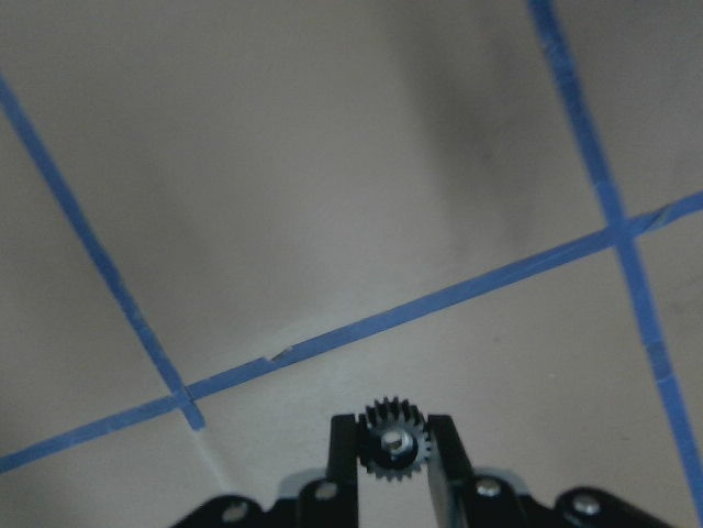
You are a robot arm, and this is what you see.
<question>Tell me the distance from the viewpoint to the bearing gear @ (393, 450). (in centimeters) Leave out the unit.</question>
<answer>14.1</answer>
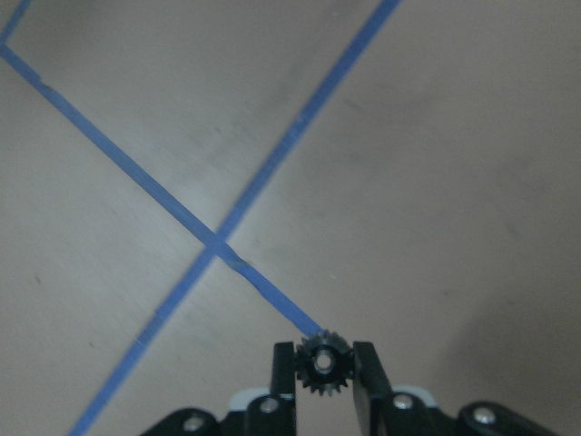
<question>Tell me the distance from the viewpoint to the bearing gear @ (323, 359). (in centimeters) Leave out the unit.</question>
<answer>14.9</answer>
